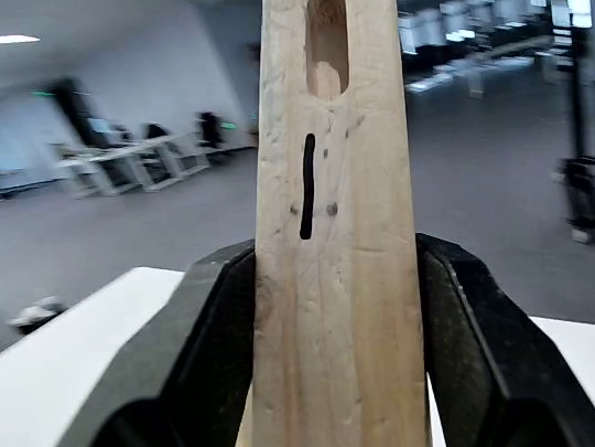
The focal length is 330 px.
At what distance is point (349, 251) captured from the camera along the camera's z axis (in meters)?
0.078

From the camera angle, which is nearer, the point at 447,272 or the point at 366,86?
the point at 447,272

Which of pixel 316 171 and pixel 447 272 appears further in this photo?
pixel 316 171

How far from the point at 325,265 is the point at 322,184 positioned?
0.020 metres

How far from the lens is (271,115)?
92 millimetres

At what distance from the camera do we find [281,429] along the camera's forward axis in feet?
0.246

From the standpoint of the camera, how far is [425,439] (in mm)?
67

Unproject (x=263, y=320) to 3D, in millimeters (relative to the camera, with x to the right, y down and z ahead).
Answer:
(-8, 23, 81)

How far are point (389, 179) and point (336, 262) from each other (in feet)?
0.078

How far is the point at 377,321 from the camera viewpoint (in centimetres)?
7.4

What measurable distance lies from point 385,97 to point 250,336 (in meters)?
0.068

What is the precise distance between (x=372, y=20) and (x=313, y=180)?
0.154ft

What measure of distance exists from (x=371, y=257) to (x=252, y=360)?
0.120 feet

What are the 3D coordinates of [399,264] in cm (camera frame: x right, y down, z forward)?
(2.3, 0.9, 7.5)

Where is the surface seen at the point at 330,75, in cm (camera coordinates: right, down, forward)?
(1.0, -4.3, 9.7)

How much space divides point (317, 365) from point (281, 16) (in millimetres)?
95

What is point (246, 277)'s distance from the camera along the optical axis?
0.079 m

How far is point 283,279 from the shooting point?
0.082 metres

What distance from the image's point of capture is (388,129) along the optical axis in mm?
83

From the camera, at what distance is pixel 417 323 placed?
0.234 ft
